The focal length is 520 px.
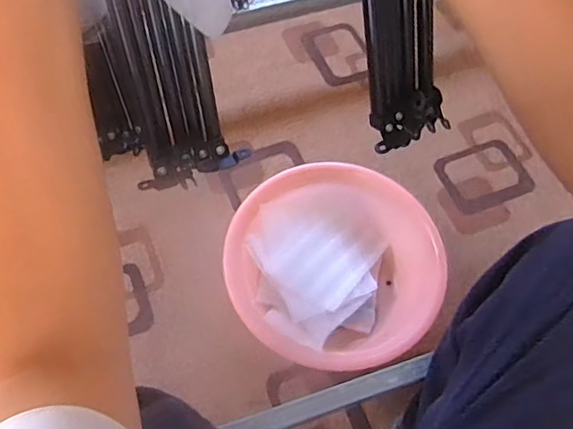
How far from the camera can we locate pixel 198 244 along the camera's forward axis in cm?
102.1

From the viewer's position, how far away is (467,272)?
1009 millimetres

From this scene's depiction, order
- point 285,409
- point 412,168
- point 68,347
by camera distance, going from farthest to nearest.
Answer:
point 412,168
point 285,409
point 68,347

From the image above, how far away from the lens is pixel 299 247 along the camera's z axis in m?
0.926

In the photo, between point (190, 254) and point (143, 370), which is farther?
point (190, 254)

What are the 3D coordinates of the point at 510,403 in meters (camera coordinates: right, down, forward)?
(0.211, 0.178, 0.500)

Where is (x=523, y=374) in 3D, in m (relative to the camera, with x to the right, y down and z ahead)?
(0.228, 0.154, 0.510)

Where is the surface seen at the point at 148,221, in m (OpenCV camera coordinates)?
(-0.275, 0.015, 1.023)

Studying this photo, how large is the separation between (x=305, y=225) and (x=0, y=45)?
75.2 cm

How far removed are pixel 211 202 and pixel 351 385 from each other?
47.8cm

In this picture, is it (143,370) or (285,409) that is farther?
(143,370)

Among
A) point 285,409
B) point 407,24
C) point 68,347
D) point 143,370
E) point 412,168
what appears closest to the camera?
point 68,347

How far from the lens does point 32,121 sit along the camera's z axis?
0.705ft

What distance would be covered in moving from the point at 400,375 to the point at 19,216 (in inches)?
24.42

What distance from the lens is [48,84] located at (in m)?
0.218

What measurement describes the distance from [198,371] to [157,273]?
0.673 ft

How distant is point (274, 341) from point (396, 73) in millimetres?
570

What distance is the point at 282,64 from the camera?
1227 millimetres

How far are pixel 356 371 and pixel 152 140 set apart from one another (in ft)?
2.092

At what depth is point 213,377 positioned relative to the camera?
0.901 meters

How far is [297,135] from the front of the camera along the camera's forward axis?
1.140 m

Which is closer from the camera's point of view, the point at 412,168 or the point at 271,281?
the point at 271,281

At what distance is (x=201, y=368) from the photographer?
2.984 feet
